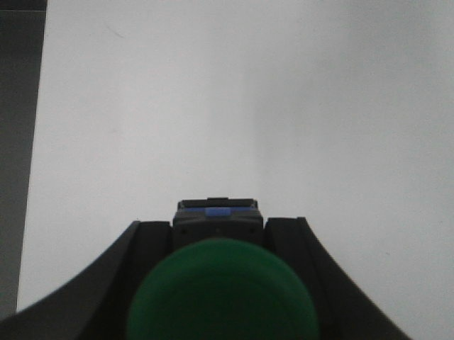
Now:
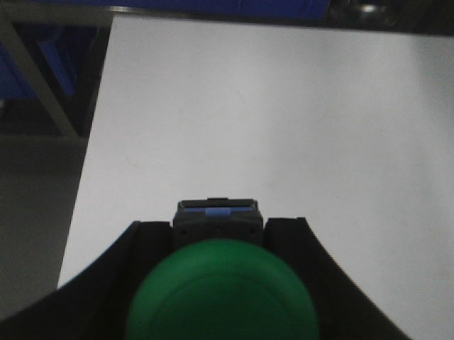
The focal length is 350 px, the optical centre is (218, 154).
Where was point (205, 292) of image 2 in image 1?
moved
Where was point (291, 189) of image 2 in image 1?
[349, 64]
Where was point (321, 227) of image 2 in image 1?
[389, 118]
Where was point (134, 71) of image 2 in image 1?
out of view
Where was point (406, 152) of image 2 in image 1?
out of view
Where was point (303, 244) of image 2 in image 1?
on the gripper
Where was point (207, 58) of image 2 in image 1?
out of view
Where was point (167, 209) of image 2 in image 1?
[168, 96]
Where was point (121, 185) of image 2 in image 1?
[102, 62]
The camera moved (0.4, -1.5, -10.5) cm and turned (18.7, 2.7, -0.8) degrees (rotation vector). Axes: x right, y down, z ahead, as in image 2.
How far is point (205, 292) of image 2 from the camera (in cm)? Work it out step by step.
Match in image 1: it moved, so can't triangulate
Depth ≈ 7.7 cm
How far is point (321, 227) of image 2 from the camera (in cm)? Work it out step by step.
Match in image 1: (389, 118)
Lens distortion: small
Without the rotation = (389, 118) rotated by (-18.7, -2.7, 0.8) degrees = (372, 236)
Disparity in x = 372 - 321 = 51 px
Pixels from centre = 372 - 218 = 154 px
Depth = (focal length * move right - pixels from centre * move ahead) / disparity = (350 * 0.4 - 154 * (-10.5)) / 51 = (140 - (-1617)) / 51 = 1757 / 51 = 34.5 cm
